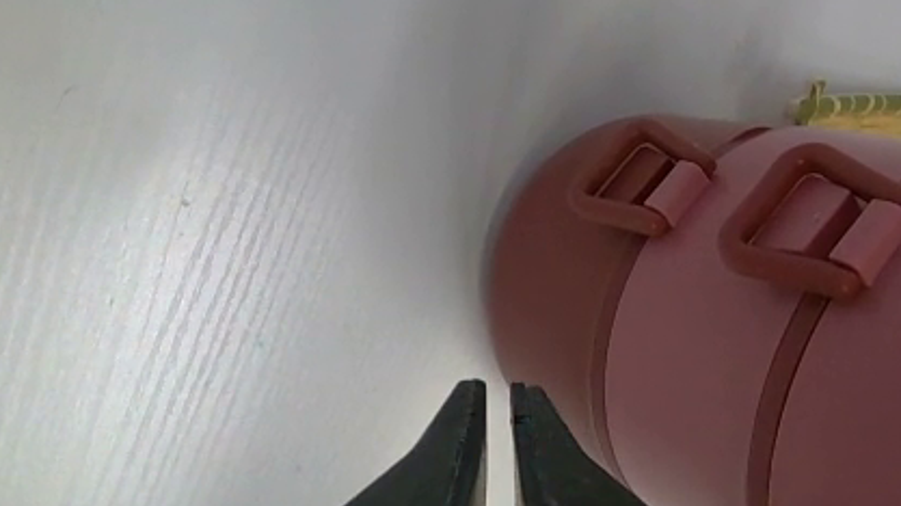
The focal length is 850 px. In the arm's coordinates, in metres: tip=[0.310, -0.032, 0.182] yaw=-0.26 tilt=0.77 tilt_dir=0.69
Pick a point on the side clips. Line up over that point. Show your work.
Side clips: at (815, 217)
Spot straight below the gripper: (263, 233)
Gap right in the picture ≈ 0.089 m
Gap up in the picture ≈ 0.024 m
Picture right, in the arm's axes = (cos(yaw), sin(yaw)) = (cos(-0.26), sin(-0.26)) = (0.966, -0.257)
Picture up, in the arm's axes = (-sin(yaw), cos(yaw)) = (0.257, 0.966)
Move = gap right × picture right + gap up × picture up = 0.089 × (0.966, -0.257) + 0.024 × (0.257, 0.966) = (0.092, 0.000) m
Target = tip + move = (0.310, -0.032) + (0.092, 0.000) = (0.402, -0.032) m
Length of the move = √(0.092² + 0.000²) = 0.092 m
Lined up to begin with (within 0.02 m)? 0.092 ≥ 0.02, so no
